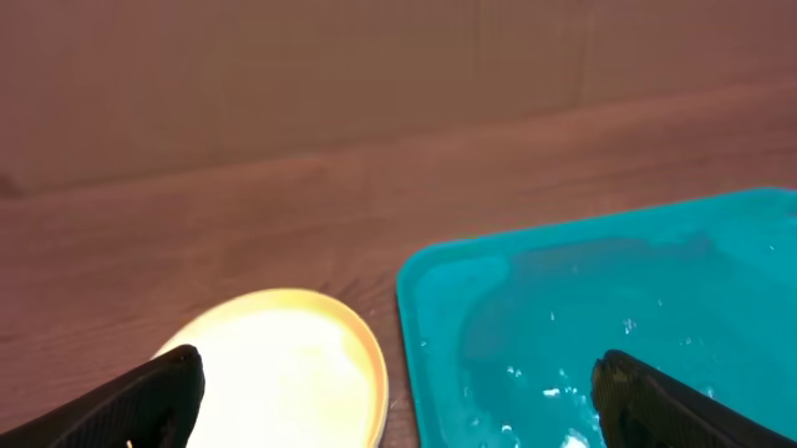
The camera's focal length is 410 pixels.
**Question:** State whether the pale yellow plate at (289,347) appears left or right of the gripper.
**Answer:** left

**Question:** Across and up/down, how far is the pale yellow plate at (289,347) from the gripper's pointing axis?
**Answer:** left: 9.1cm and down: 16.3cm

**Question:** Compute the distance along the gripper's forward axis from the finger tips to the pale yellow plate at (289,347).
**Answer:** 18.1cm

